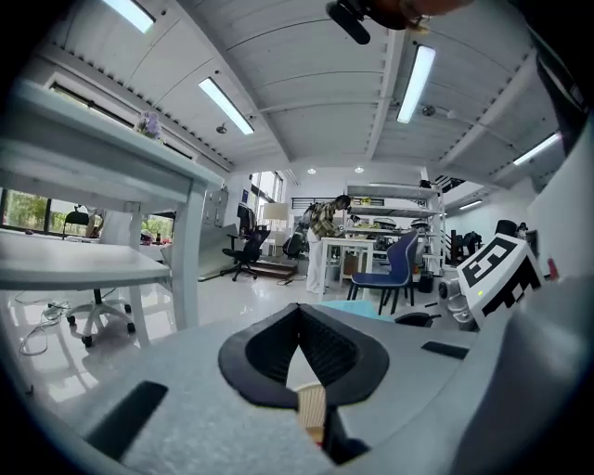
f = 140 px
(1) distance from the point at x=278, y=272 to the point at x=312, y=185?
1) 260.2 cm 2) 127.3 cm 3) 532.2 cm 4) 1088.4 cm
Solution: 3) 532.2 cm
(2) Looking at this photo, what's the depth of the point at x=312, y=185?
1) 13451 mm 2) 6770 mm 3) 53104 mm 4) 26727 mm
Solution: 2) 6770 mm
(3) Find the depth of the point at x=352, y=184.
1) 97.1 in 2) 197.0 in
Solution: 1) 97.1 in
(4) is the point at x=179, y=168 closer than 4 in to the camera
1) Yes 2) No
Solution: 2) No
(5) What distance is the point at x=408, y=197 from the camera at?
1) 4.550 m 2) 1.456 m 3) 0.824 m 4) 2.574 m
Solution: 4) 2.574 m
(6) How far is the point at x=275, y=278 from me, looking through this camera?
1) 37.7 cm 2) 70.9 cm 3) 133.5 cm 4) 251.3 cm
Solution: 4) 251.3 cm
